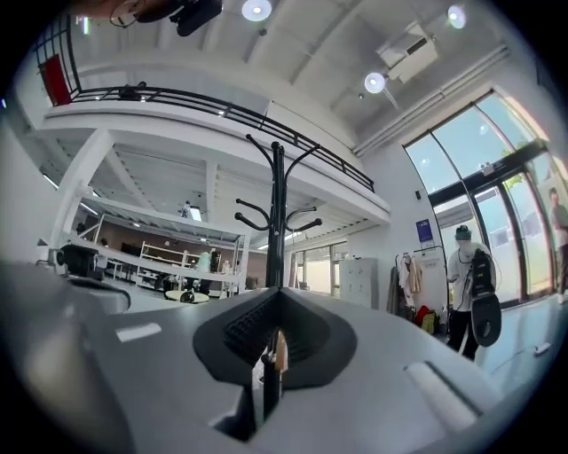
Depth estimate for the point at (406, 189), please. Roughly is fine. Answer: 242 cm
How much distance separates the camera from the point at (216, 176)? Roughly is fine. Answer: 196 cm
Tell me which of the point at (368, 133) and the point at (220, 130) sits nearer to the lens. Answer: the point at (220, 130)
Estimate the camera's range to the point at (201, 205). Roughly is fine. Answer: 283 cm
